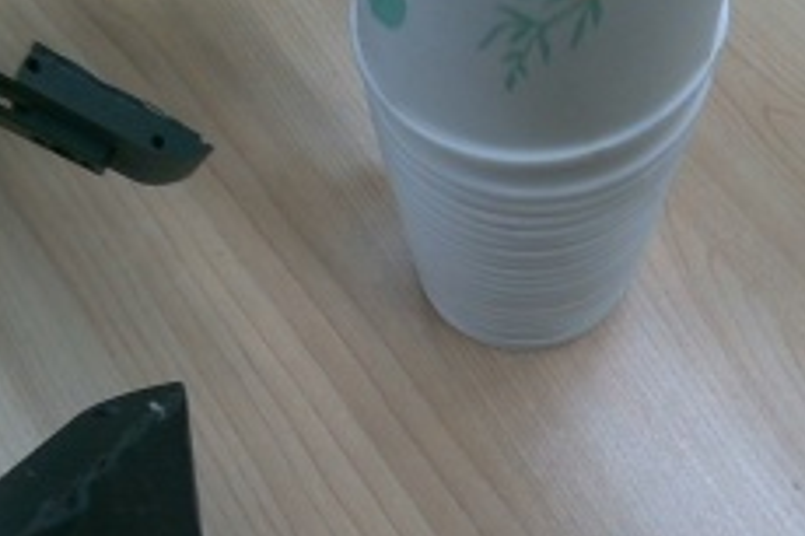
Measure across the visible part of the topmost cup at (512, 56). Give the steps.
Actual size ~ 6.3 cm
Endpoints: (362, 56), (708, 56)
Size in pixels = 708 - 362 = 346 px
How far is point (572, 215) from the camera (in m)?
0.16
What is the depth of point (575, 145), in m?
0.14
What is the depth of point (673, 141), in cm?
15.2
